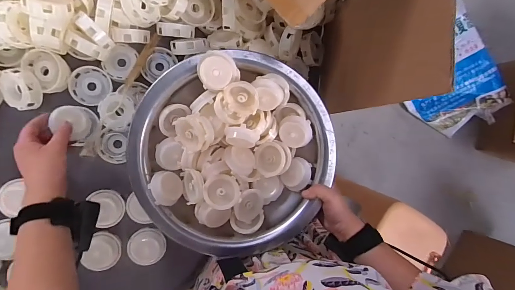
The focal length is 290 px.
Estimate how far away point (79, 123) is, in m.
0.427
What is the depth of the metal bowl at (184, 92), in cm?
43.1
